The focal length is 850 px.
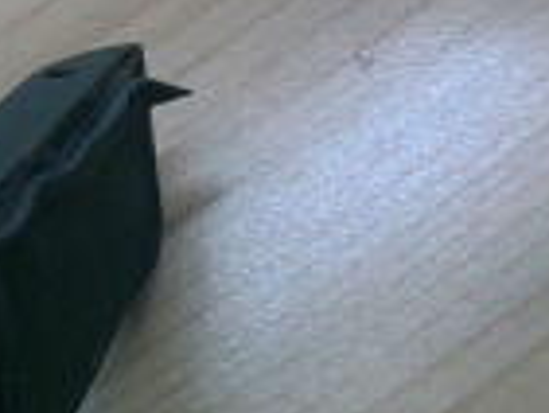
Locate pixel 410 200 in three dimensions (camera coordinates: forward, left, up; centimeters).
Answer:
(10.8, -1.8, 0.1)

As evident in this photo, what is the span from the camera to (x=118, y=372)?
4.13 inches

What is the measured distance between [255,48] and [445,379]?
0.167 feet

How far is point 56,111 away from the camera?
0.266ft

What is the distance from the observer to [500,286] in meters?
0.10

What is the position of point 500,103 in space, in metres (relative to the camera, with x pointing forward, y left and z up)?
(0.111, -0.031, 0.014)

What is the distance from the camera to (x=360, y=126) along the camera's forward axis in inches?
4.42

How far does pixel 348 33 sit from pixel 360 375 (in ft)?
0.15

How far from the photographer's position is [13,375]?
72mm

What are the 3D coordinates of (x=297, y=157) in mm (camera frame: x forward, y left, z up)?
(112, -3, 6)

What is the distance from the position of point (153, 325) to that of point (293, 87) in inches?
1.39

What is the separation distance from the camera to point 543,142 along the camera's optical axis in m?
0.11

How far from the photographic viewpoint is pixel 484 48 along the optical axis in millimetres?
114

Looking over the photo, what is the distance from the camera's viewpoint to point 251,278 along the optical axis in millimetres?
107

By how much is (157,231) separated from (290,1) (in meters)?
0.04

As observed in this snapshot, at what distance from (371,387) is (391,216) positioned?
0.069ft

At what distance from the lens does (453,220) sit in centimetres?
10.7
